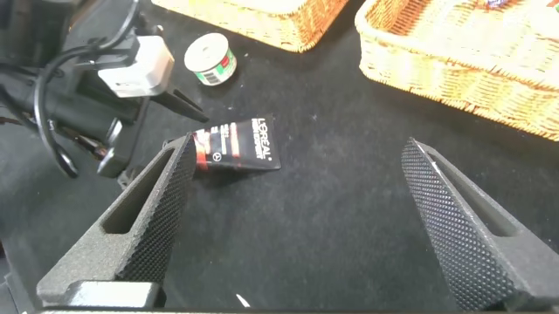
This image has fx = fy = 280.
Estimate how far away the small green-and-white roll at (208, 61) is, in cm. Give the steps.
True size ≈ 6.3 cm
Edge pixels: (195, 75), (228, 43)
Apparent size = √((228 − 195)² + (75 − 43)²) = 46 px
Distance from the camera = focal length × true size / apparent size = 280 × 6.3 / 46 = 38.3 cm
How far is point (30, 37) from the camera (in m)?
0.212
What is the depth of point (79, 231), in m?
0.383
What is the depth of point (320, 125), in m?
0.327
